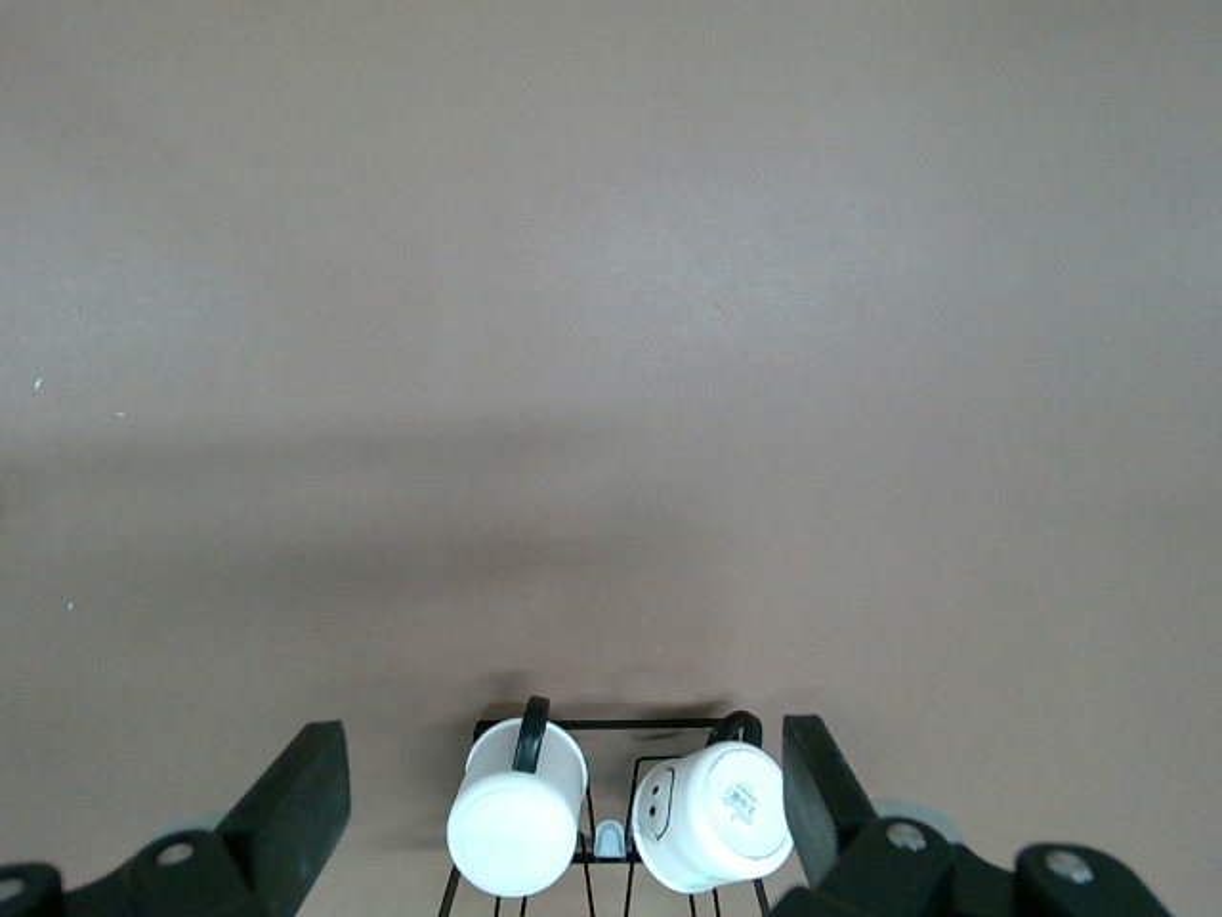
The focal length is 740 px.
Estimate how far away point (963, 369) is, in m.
0.59
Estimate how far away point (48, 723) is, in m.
0.63
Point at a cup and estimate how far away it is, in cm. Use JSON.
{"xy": [510, 830], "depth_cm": 46.2}
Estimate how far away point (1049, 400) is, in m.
0.59
